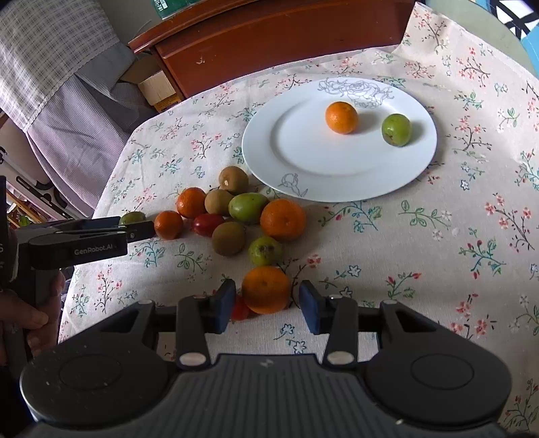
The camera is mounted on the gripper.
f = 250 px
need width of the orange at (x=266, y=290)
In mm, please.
32mm.
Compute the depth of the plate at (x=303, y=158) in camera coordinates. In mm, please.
231mm.
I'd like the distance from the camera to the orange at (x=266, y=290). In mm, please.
153mm.
